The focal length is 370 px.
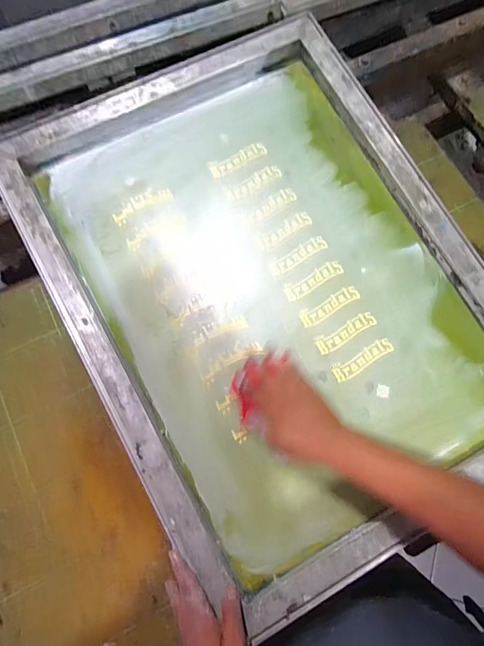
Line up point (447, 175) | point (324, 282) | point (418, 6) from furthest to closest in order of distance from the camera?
point (418, 6) > point (447, 175) > point (324, 282)

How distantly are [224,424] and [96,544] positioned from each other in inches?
8.49

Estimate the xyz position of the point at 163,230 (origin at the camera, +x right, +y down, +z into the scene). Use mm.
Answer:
(-103, -119, 566)

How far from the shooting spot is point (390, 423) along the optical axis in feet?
1.467

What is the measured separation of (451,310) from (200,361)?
1.148 ft

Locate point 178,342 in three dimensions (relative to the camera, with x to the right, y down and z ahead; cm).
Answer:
(-8.0, 3.2, 50.9)

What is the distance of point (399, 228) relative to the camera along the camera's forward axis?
537mm

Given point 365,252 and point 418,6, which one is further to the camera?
point 418,6

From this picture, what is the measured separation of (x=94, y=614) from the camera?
0.421m

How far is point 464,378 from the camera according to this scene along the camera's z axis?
1.507ft

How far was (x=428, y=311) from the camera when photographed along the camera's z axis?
0.495m

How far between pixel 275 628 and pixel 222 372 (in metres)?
0.300

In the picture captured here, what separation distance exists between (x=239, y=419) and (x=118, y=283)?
244 mm

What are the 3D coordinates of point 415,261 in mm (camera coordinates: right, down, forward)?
(246, -82, 519)

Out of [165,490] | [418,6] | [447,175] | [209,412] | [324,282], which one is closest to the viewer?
[165,490]

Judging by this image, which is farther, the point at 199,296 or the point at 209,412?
the point at 199,296

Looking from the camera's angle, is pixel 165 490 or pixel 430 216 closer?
pixel 165 490

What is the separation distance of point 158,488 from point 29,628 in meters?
0.228

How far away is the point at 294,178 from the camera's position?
57.9 cm

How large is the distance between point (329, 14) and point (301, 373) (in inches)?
24.45

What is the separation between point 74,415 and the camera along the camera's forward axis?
529 millimetres

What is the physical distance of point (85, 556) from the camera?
450mm

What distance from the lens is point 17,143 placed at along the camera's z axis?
0.592 meters
